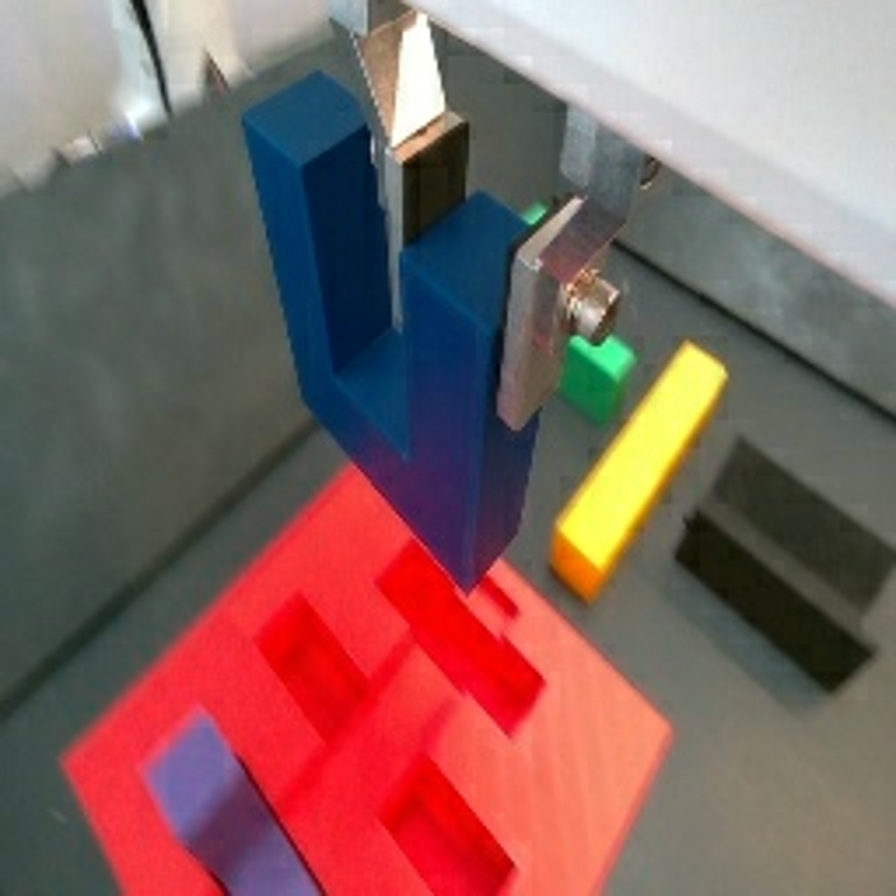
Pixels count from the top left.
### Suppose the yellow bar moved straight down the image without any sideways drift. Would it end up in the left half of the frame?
No.

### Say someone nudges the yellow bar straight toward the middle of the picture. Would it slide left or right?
Left.

